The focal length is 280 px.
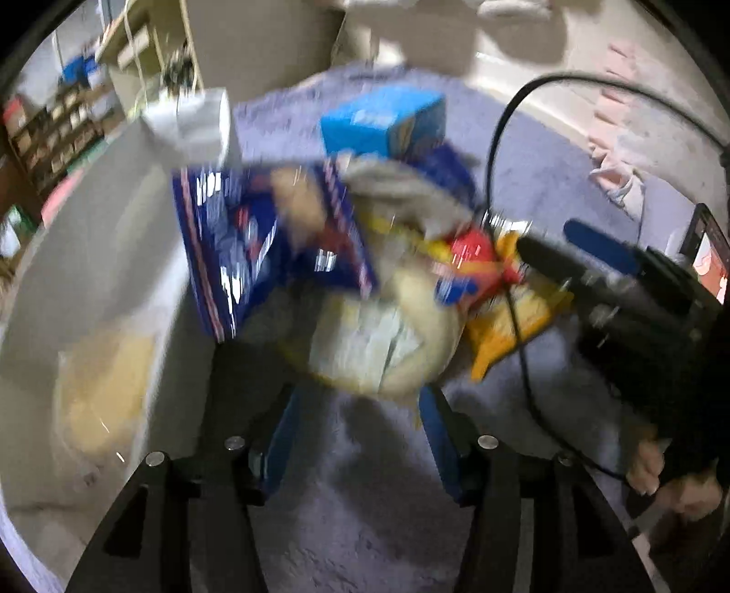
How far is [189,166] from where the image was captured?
0.721 feet

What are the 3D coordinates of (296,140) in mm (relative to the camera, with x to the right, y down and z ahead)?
(-79, -186, 290)

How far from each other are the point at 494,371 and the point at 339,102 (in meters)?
0.385

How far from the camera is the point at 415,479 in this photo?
13.1 cm

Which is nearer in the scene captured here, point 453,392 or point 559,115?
point 453,392

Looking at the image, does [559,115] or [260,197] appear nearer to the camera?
[260,197]

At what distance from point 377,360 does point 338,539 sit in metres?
0.104

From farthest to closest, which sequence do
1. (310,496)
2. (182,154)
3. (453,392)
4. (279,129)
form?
(279,129) → (182,154) → (453,392) → (310,496)

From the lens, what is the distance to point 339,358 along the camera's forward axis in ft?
0.456

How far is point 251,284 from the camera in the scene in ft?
0.327

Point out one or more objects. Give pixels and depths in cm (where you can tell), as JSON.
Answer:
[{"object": "white bin", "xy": [91, 255]}, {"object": "blue striped snack bag", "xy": [256, 255], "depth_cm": 10.1}, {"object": "pale bun pack", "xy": [379, 347], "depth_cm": 13.5}]

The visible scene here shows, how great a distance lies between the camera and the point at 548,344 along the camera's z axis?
0.171 meters

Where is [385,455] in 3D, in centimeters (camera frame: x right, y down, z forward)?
(1.2, 8.8, 14.0)

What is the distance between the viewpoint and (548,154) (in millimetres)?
302

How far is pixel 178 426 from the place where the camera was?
0.314 feet

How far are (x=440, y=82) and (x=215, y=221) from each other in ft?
1.692

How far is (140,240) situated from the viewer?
0.205 metres

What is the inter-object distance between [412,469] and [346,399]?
5.7 cm
